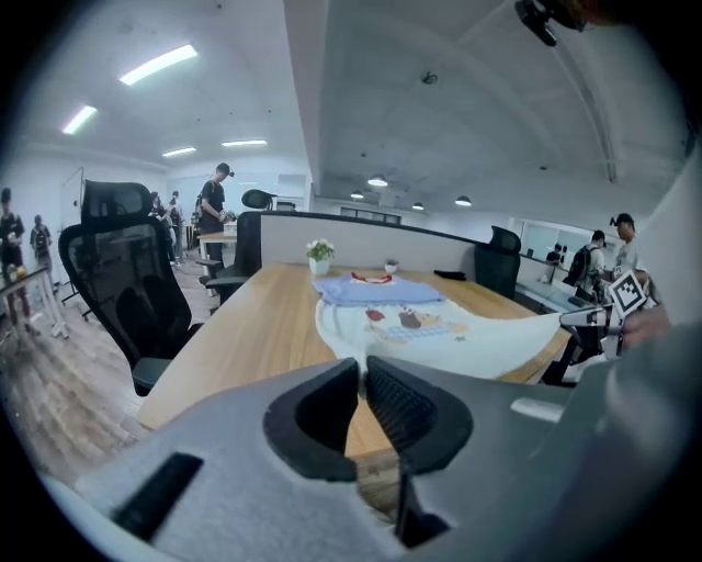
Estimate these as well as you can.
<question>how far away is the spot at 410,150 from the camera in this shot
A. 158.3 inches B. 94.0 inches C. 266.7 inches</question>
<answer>A. 158.3 inches</answer>
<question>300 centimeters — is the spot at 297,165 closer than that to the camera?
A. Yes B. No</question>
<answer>B. No</answer>
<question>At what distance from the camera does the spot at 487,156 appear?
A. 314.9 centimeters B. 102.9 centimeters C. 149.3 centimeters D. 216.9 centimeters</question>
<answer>A. 314.9 centimeters</answer>
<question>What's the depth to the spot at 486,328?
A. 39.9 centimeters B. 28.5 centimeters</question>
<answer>A. 39.9 centimeters</answer>
